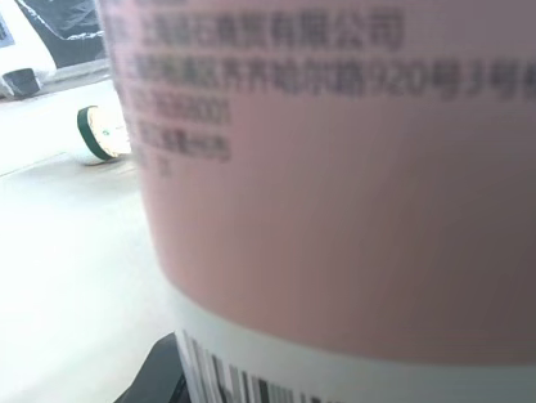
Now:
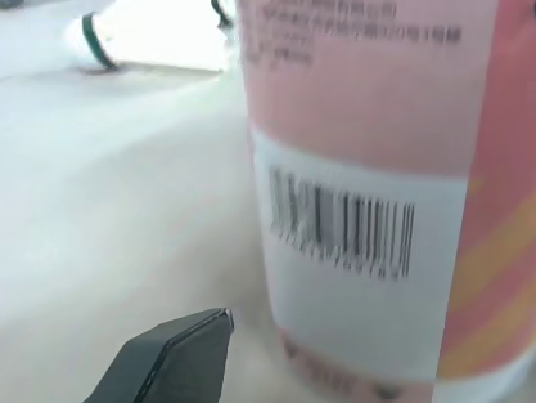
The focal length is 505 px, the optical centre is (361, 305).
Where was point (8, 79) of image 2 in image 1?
[1, 175]
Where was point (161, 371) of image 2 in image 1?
on the gripper
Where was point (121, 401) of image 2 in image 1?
on the gripper
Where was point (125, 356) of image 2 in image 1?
on the gripper
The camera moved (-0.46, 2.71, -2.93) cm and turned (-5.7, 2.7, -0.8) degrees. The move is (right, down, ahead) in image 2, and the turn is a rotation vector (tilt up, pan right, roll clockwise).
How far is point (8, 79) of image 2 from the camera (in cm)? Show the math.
Match in image 1: (1, 175)
Lens distortion: too large to triangulate
Depth by eye ≈ 25.8 cm
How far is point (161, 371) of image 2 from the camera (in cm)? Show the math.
Match in image 1: it moves with the camera, so can't triangulate
Depth by eye ≈ 6.9 cm
